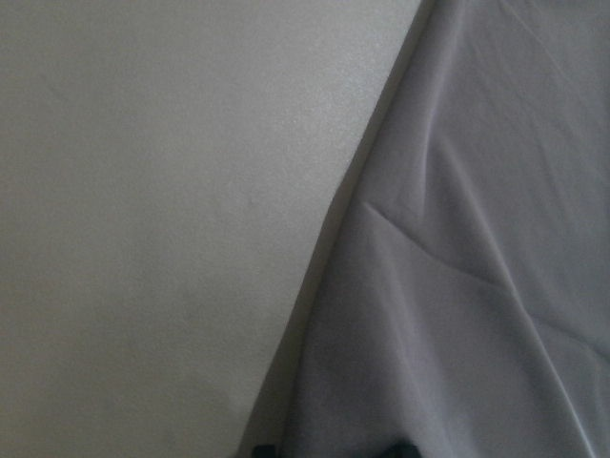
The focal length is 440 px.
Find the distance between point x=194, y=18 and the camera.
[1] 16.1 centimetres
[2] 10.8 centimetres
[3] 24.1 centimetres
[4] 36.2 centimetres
[1] 16.1 centimetres
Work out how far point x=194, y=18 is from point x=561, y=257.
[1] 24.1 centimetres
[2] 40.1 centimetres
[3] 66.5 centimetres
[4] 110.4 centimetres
[1] 24.1 centimetres
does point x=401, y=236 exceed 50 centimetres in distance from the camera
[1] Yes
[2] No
[2] No
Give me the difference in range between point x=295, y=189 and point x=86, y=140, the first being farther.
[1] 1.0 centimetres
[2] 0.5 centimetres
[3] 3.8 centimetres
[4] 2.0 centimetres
[3] 3.8 centimetres
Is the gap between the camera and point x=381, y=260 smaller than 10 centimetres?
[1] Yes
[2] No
[2] No
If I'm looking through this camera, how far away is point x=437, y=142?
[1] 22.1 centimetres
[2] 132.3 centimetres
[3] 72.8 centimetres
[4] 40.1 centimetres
[1] 22.1 centimetres
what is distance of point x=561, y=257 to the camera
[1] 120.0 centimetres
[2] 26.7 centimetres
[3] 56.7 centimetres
[2] 26.7 centimetres
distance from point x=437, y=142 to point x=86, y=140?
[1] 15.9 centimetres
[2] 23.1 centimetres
[1] 15.9 centimetres
